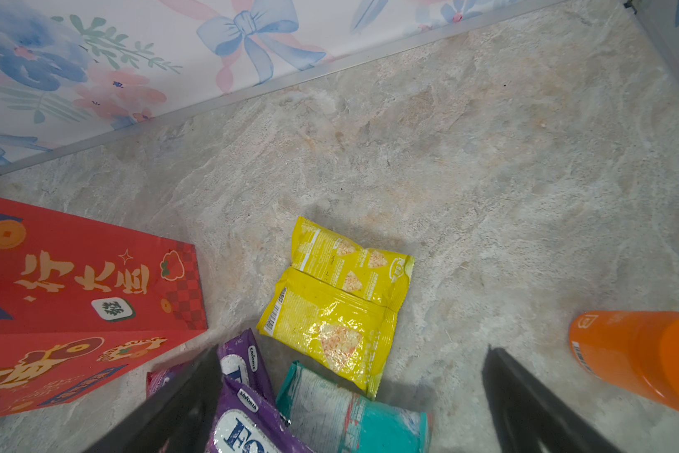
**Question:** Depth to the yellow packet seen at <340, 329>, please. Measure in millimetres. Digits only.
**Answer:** 274

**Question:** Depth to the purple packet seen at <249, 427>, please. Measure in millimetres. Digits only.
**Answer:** 243

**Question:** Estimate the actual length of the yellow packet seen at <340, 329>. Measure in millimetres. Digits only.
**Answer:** 136

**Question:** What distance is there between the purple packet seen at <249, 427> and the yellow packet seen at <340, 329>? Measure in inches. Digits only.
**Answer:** 4.2

